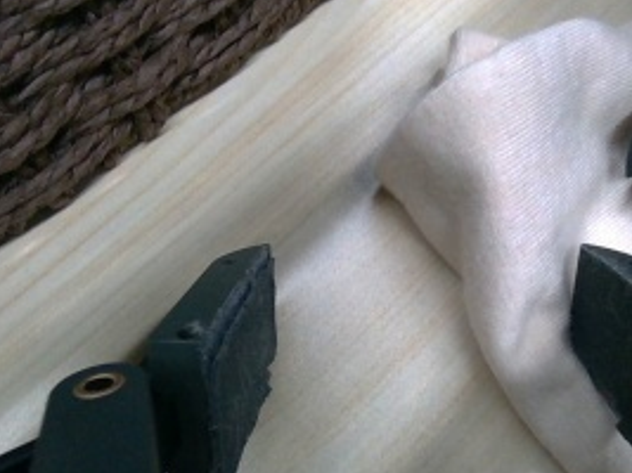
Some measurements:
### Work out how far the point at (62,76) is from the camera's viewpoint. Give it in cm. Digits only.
10.5

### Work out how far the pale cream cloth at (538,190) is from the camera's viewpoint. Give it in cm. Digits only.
8.8

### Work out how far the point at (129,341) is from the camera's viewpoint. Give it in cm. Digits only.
11.1

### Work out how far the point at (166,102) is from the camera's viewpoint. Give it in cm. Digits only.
12.7

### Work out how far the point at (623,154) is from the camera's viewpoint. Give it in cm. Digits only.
10.8

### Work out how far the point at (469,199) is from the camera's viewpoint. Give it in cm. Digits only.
8.7

